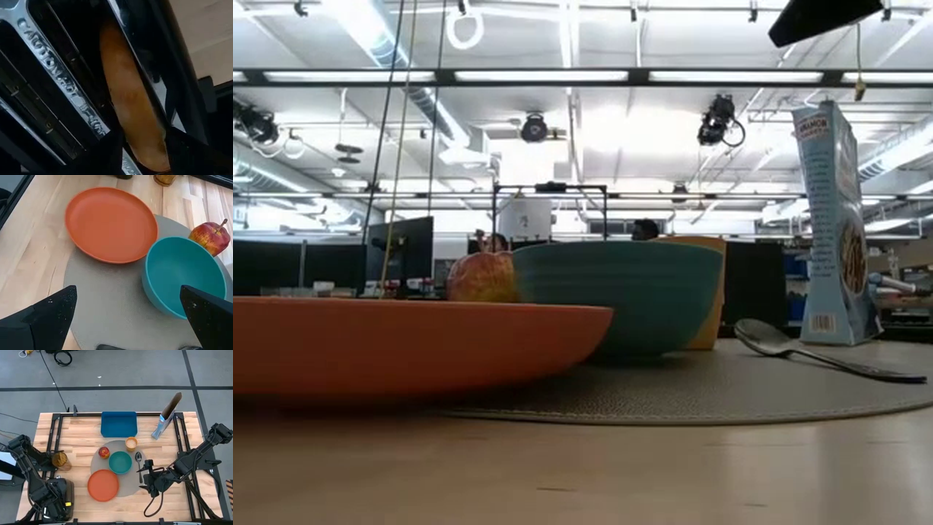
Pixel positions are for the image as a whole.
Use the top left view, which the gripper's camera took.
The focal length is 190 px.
> Compute the distance from the fingertips to the round bread near (131, 107).
21 mm
> Compute the distance from the fingertips to the toaster near (27, 71).
75 mm
